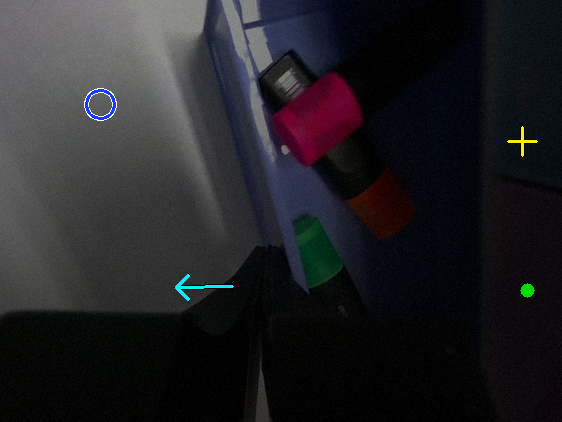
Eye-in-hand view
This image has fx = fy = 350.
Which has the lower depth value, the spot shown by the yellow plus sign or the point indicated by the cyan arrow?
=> spot shown by the yellow plus sign
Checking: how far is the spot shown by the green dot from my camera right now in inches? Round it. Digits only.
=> 4
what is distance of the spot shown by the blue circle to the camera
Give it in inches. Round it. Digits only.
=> 6
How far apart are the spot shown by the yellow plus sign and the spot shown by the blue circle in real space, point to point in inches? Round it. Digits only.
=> 6
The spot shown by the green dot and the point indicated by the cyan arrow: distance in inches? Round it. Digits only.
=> 6
